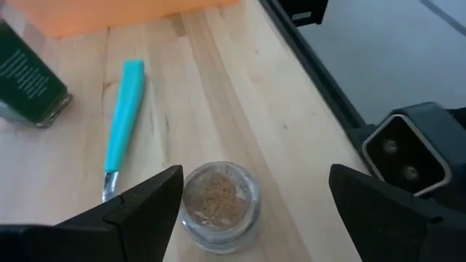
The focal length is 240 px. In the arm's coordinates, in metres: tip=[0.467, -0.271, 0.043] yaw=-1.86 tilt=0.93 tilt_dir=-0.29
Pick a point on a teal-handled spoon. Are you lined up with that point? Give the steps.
Teal-handled spoon: at (124, 109)
Going straight down, the gripper lands at: (256, 174)
Gap right in the picture ≈ -0.098 m
Gap up in the picture ≈ 0.075 m
Picture right, in the arm's axes = (cos(yaw), sin(yaw)) = (cos(-1.86), sin(-1.86)) = (-0.285, -0.958)
Picture up, in the arm's axes = (-sin(yaw), cos(yaw)) = (0.958, -0.285)
Move = gap right · picture right + gap up · picture up = -0.098 · (-0.285, -0.958) + 0.075 · (0.958, -0.285) = (0.100, 0.073) m
Goal = tip + move = (0.467, -0.271) + (0.100, 0.073) = (0.567, -0.198) m
Distance to move = √(0.100² + 0.073²) = 0.124 m
Lined up (within 0.02 m)? 0.124 ≥ 0.02, so no
